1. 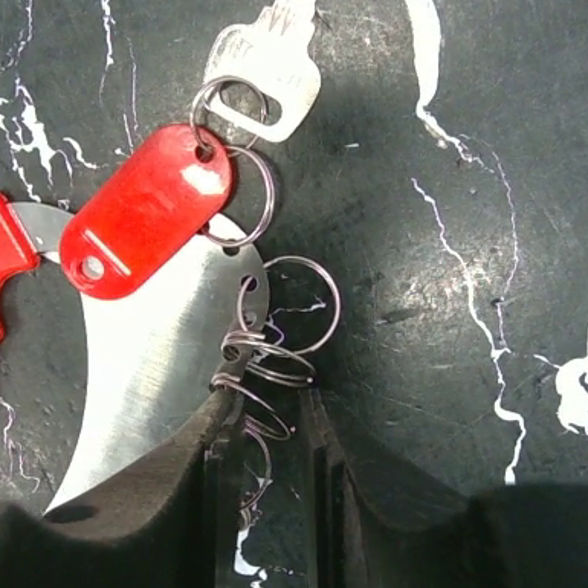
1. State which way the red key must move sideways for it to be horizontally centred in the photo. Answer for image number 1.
Right.
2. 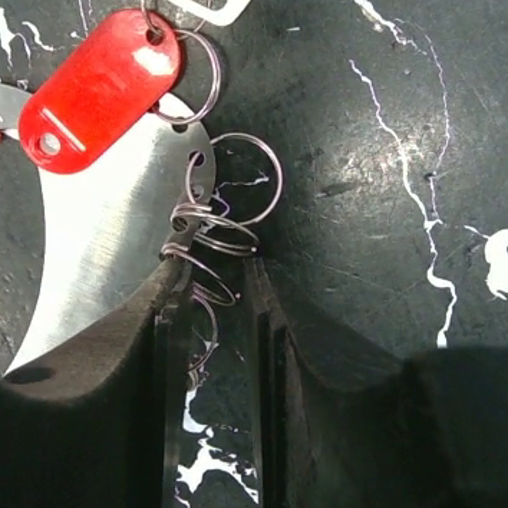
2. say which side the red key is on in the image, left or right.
Left.
